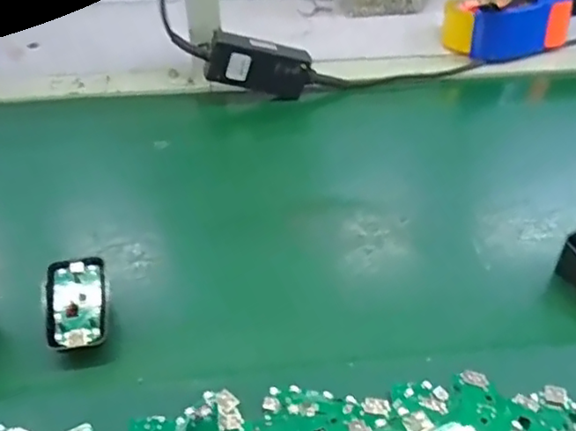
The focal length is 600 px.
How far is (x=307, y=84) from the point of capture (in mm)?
707

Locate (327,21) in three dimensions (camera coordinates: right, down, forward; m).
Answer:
(0.056, -0.277, 0.854)

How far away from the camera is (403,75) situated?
72.2 centimetres

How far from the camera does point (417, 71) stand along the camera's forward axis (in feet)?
2.36

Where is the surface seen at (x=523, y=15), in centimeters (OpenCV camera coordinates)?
(29.2, -24.8, 74.1)

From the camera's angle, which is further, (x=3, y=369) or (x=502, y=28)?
(x=502, y=28)

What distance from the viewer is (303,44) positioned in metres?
0.80

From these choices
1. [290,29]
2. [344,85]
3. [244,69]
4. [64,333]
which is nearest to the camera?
[64,333]

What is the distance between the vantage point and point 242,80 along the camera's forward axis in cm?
66.4

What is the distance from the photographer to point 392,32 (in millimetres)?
865

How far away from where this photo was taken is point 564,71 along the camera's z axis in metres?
0.80

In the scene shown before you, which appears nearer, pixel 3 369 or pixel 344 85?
pixel 3 369

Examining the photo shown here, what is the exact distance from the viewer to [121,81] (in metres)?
0.71

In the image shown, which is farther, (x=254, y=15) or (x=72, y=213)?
(x=254, y=15)

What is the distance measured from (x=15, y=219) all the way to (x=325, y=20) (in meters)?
0.49

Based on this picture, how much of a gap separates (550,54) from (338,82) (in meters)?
0.31

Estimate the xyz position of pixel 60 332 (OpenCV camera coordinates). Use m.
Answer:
(-0.160, 0.082, 0.419)

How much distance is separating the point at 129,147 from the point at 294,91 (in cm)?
20.2

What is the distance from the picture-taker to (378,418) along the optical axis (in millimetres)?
361

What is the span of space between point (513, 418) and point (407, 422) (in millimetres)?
74

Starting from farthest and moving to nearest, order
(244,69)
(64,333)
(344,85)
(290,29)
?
(290,29) → (344,85) → (244,69) → (64,333)

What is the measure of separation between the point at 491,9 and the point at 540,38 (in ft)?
0.33

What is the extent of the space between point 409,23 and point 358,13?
7.8 cm
